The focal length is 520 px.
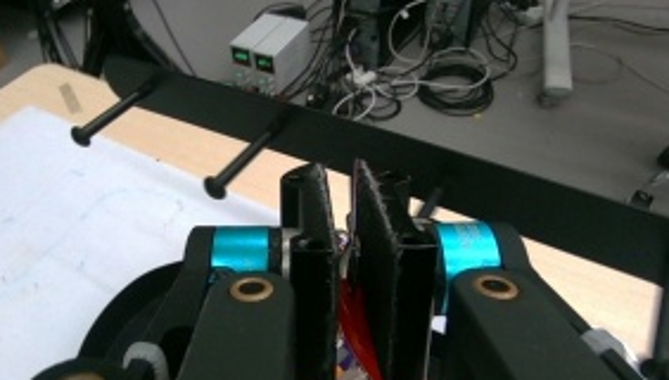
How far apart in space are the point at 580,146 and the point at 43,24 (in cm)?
135.4

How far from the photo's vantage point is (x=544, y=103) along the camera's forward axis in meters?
1.553

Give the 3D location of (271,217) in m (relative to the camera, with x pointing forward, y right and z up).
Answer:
(0.400, -0.050, -0.021)

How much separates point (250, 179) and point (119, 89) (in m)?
0.212

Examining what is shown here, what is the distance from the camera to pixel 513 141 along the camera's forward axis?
1.448 metres

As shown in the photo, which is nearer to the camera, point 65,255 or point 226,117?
point 226,117

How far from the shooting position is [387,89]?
5.259ft

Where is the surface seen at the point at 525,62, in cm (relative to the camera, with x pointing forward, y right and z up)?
(169.1, 60.1, 40.3)

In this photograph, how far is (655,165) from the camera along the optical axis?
53.89 inches

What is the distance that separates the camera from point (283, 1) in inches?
78.56

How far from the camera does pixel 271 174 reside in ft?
1.422

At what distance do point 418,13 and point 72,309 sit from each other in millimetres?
1579

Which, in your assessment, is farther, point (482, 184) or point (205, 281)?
point (482, 184)

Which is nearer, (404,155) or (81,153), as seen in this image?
(404,155)

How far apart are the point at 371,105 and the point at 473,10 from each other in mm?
477

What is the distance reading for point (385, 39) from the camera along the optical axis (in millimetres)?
1643

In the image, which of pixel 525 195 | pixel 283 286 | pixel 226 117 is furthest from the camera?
pixel 226 117

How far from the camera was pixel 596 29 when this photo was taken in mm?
1813

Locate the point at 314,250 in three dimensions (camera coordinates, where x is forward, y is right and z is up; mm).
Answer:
(79, -3, -9)

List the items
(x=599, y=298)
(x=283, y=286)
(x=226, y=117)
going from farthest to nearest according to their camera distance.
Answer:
(x=599, y=298)
(x=226, y=117)
(x=283, y=286)

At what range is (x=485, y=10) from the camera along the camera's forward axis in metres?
1.828

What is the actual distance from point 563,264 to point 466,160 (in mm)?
265

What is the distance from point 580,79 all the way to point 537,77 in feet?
0.394
